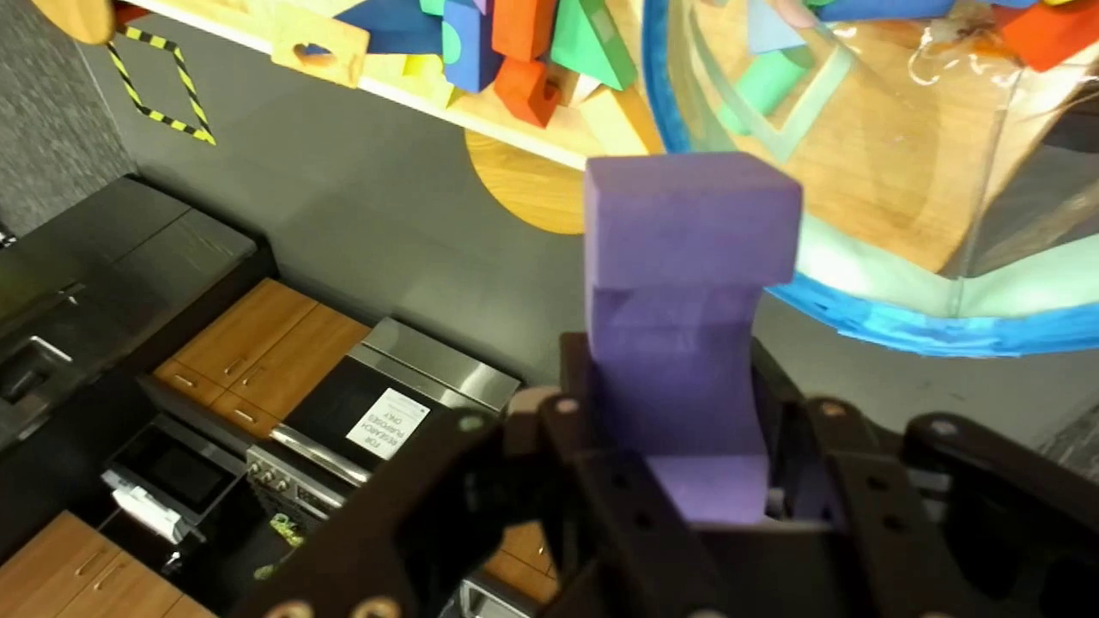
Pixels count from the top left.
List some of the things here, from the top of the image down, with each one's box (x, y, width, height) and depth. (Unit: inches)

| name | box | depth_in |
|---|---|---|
| green triangular block | [550, 0, 87, 90] | 20.7 |
| blue block | [443, 0, 60, 93] | 21.5 |
| yellow wooden block | [270, 3, 99, 85] | 20.0 |
| red block | [494, 57, 67, 71] | 21.7 |
| yellow wooden block | [579, 84, 85, 71] | 22.6 |
| round wooden stool | [465, 130, 119, 104] | 43.5 |
| wooden cabinet | [174, 279, 143, 109] | 113.7 |
| wooden cabinet | [229, 305, 140, 116] | 110.2 |
| wooden cabinet | [155, 360, 71, 46] | 109.2 |
| white paper sign | [346, 388, 84, 72] | 102.5 |
| wooden cabinet | [210, 391, 69, 47] | 105.2 |
| wooden cabinet | [0, 512, 119, 106] | 95.3 |

